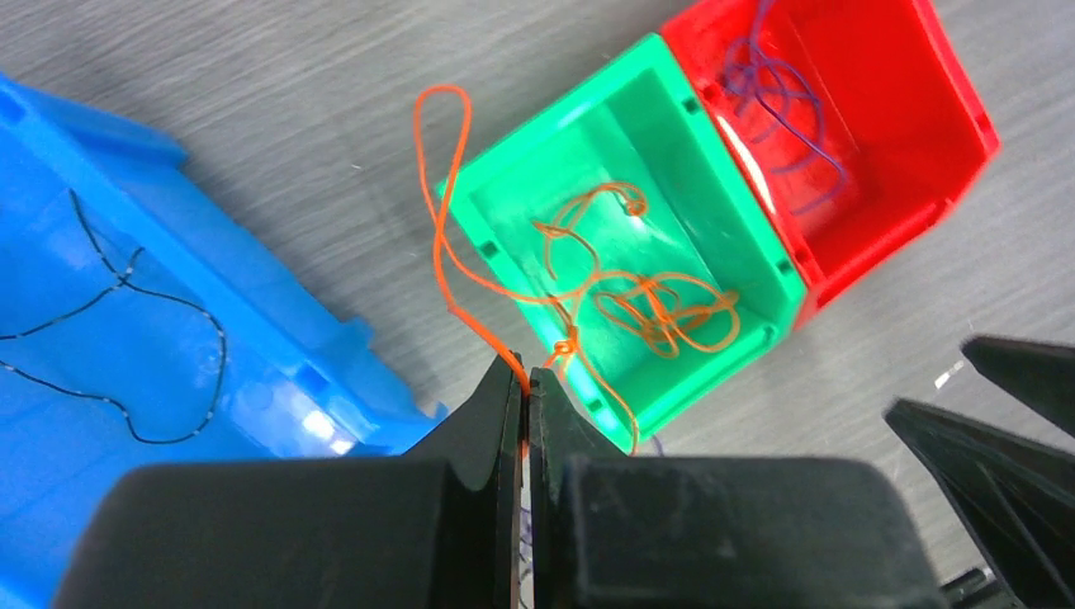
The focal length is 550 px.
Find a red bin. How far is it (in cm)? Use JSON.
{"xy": [908, 138], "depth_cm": 30.1}
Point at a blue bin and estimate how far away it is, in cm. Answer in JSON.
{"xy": [293, 412], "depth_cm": 31.6}
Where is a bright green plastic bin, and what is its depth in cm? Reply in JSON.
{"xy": [625, 132], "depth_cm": 31.5}
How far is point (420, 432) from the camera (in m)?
0.250
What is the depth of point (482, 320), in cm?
32.6
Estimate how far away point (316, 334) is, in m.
0.248
